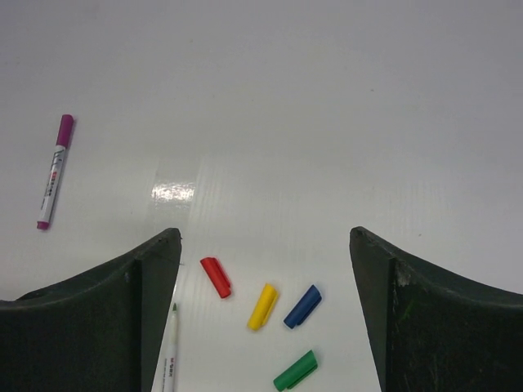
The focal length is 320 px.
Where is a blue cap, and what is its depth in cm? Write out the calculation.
Location: (309, 301)
Edge pixels: (289, 327), (318, 290)
Apparent size = sqrt((318 - 289)^2 + (327 - 290)^2) = 47 px
Actual size: about 4.1 cm
Distance = focal length * actual size / apparent size = 320 * 4.1 / 47 = 27.9 cm
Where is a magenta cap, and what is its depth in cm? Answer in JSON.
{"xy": [66, 124], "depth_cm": 38.1}
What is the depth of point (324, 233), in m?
0.31
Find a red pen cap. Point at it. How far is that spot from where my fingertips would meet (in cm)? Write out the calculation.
Where the fingertips would meet: at (264, 234), depth: about 15.0 cm
Red pen cap: at (211, 265), depth: about 30.4 cm
Forward = object depth - fingertip depth = 30.4 - 15.0 = 15.4 cm
Right of the fingertips: about -5.2 cm
Down from the fingertips: about 4.6 cm
Straight-line distance = sqrt(forward^2 + right^2 + down^2) = sqrt(15.4^2 + (-5.2)^2 + 4.6^2) = 16.9 cm
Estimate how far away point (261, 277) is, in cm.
30.2
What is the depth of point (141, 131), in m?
0.37
